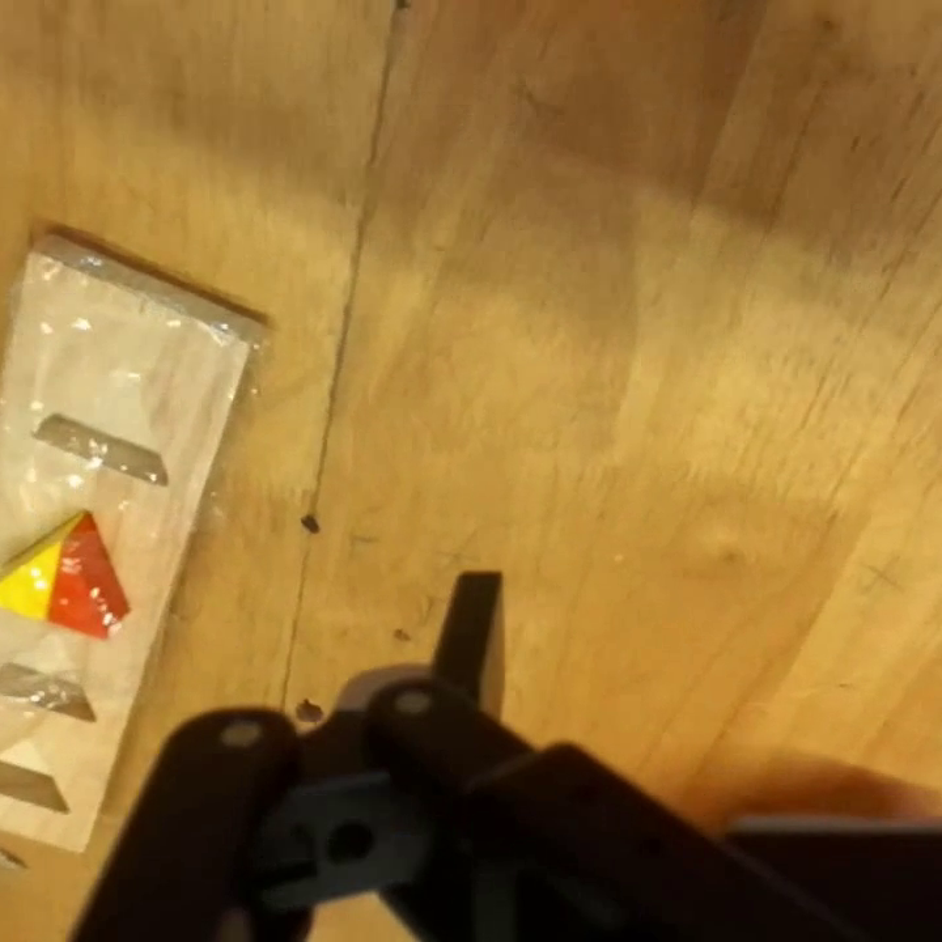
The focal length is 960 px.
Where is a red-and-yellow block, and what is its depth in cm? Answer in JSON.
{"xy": [58, 586], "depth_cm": 25.5}
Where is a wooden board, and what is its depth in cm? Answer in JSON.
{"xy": [127, 348], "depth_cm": 23.4}
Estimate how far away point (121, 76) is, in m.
0.214
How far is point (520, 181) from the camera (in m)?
0.224
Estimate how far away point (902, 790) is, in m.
0.330
